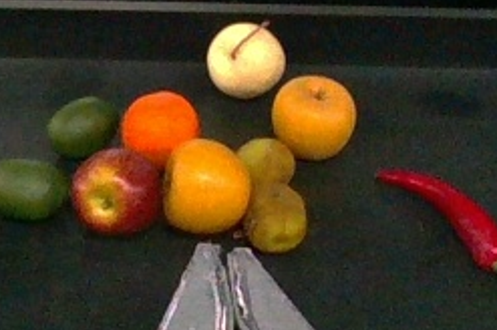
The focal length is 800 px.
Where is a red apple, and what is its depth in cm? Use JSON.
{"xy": [117, 182], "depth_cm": 69.8}
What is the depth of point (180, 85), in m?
0.94
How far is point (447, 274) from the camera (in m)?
0.68
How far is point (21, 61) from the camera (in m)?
0.99
